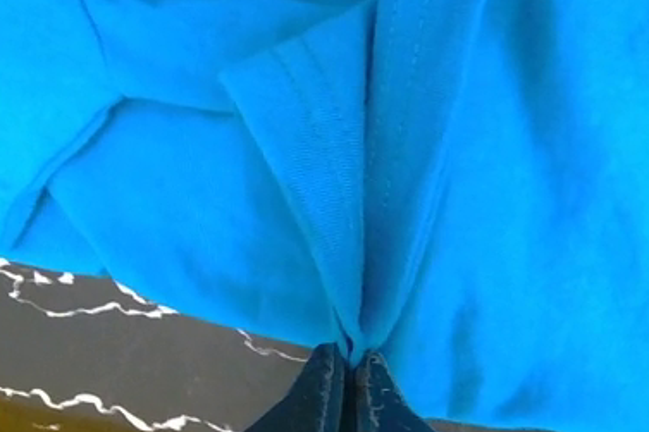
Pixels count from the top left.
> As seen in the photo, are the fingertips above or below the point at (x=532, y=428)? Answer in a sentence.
The fingertips appear above the point at (x=532, y=428) in the photo.
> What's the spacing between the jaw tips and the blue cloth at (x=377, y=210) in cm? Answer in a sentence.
Right now, the blue cloth at (x=377, y=210) is 3.7 cm from the gripper tips.
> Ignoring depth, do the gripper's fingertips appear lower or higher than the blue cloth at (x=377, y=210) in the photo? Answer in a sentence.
In the photo, the gripper's fingertips appear lower than the blue cloth at (x=377, y=210).
